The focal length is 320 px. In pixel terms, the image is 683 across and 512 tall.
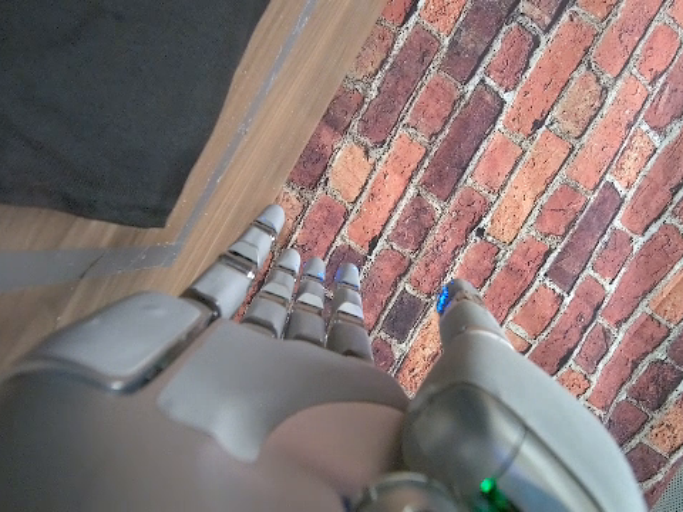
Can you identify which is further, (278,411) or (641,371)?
(641,371)

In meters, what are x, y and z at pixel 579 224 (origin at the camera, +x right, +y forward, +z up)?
(0.416, 0.562, 0.051)

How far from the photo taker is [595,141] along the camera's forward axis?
547 mm

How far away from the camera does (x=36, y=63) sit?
0.274ft

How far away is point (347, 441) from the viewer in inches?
2.31

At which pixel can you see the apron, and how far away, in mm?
(47, 86), 87 mm

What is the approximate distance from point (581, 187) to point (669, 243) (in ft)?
0.632

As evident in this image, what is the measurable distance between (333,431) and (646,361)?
0.799 metres

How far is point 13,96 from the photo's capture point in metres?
0.081

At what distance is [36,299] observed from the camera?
0.149 meters

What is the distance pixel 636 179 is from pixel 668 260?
0.148 metres

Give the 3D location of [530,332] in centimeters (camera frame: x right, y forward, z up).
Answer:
(34.6, 58.3, -13.0)

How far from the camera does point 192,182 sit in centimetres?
23.2

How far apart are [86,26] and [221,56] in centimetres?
5.6

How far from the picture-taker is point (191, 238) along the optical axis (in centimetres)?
28.0

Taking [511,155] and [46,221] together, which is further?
[511,155]

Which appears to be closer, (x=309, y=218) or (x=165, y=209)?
(x=165, y=209)

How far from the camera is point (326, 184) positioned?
538 millimetres
